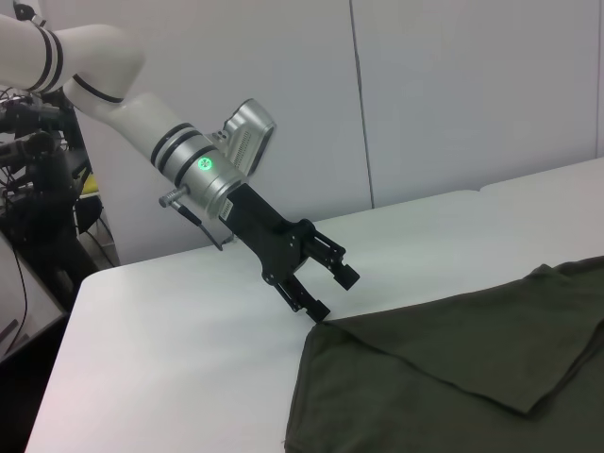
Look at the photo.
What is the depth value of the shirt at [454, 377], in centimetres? ~46 centimetres
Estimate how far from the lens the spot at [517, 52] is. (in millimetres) ~875 millimetres
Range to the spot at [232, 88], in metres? ~0.82 metres
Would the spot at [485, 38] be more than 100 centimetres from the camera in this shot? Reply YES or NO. NO
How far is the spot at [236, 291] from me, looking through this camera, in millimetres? ~704 millimetres
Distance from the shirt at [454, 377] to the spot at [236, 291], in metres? ~0.32 metres
